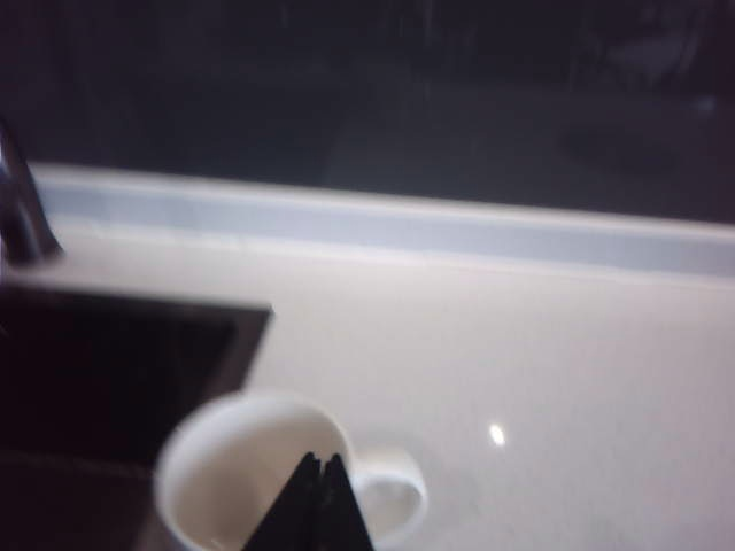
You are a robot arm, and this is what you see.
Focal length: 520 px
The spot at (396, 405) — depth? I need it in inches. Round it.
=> roughly 15 in
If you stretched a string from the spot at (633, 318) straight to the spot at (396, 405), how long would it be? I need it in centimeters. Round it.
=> roughly 25 cm
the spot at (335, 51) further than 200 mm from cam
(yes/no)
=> yes
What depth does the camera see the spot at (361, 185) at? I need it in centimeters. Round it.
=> roughly 53 cm
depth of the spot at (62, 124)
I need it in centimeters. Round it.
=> roughly 51 cm
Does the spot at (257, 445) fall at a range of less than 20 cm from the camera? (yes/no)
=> no
